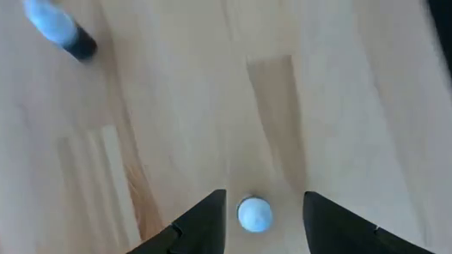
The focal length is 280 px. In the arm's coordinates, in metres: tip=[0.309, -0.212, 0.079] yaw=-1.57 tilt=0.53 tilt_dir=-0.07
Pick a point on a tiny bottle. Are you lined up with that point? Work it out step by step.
Tiny bottle: pixel (54, 22)
Going straight down, the gripper lands at: (257, 205)
Offset right in the image ≈ -0.114 m
Offset up in the image ≈ 0.100 m
Image right, in the arm's axes = (cos(yaw), sin(yaw)) = (cos(-1.57), sin(-1.57)) = (0.001, -1.000)
Image up, in the arm's axes = (-sin(yaw), cos(yaw)) = (1.000, 0.001)
Move = offset right · image right + offset up · image up = -0.114 · (0.001, -1.000) + 0.100 · (1.000, 0.001) = (0.100, 0.114) m
New position = tip + move = (0.309, -0.212) + (0.100, 0.114) = (0.409, -0.098) m
Length of the move = √(0.100² + 0.114²) = 0.152 m
Lined up (within 0.02 m)? 0.152 ≥ 0.02, so no
